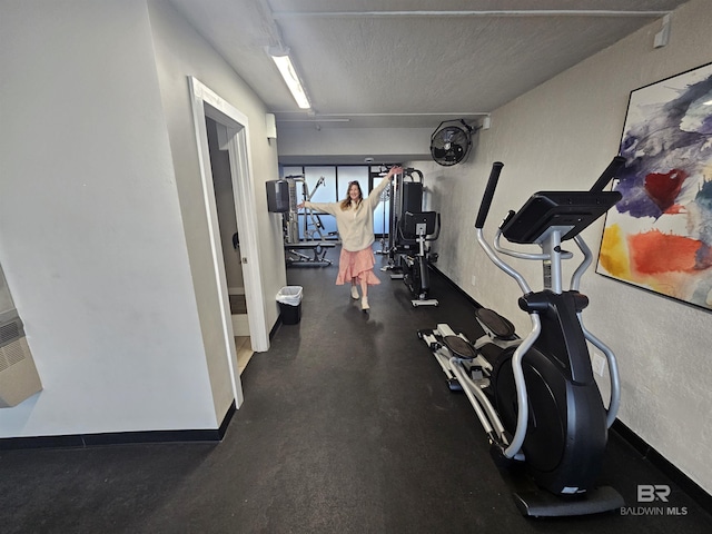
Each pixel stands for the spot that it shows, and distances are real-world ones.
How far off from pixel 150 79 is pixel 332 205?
2.48 m

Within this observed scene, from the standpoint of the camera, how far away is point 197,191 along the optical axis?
1586 mm

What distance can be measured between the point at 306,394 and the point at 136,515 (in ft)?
3.63

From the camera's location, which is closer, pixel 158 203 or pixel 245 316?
pixel 158 203

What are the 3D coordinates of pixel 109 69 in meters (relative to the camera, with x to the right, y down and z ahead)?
(-1.10, -0.88, 1.27)

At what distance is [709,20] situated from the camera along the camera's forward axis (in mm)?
1317

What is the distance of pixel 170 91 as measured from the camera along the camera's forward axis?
1.36 m

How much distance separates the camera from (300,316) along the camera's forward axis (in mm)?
3555

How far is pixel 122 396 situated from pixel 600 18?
11.2 feet

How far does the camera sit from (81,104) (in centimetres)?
130

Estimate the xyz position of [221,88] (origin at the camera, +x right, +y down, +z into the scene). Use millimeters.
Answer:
(-904, -1204, 1921)

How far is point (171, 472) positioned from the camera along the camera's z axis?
1601 millimetres

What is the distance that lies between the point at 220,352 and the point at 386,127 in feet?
12.3

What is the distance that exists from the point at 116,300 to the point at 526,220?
215 cm

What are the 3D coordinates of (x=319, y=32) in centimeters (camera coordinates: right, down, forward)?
(-21, -138, 168)

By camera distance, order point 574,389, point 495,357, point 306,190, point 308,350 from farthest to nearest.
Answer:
point 306,190
point 308,350
point 495,357
point 574,389

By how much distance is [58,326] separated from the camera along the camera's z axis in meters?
1.56

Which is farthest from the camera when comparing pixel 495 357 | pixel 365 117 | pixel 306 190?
pixel 306 190

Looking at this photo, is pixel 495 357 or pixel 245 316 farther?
pixel 245 316

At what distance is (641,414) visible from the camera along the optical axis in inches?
65.5

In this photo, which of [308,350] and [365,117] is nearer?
[308,350]

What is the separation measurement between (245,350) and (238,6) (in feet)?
8.44

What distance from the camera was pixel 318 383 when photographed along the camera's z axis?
2355mm
